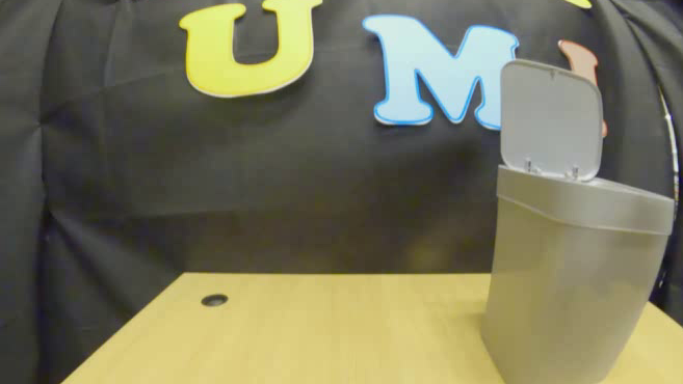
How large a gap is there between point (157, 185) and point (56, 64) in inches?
25.16

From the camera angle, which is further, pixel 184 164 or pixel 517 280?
pixel 184 164

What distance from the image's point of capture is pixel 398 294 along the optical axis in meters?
0.641

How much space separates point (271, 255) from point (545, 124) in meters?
0.659

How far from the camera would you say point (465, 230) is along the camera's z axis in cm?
72.9

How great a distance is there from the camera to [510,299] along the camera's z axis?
373 mm

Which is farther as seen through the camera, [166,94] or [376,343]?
[166,94]

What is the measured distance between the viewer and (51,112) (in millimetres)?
706

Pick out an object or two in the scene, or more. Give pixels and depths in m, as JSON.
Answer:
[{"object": "bin", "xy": [574, 297], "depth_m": 0.286}, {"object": "wooden table", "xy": [310, 343], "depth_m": 0.450}]

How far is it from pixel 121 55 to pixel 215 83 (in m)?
0.331

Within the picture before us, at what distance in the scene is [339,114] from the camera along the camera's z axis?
28.08 inches

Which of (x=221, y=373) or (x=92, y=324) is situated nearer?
(x=221, y=373)

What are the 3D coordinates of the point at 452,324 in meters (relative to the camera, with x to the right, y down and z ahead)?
(0.199, 0.244, 0.505)

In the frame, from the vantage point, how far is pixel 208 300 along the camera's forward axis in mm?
597

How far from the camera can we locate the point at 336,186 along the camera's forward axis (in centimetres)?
73.0

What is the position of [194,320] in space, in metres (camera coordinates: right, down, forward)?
(-0.262, 0.253, 0.508)

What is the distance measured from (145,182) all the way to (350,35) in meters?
0.633

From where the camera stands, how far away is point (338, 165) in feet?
2.378
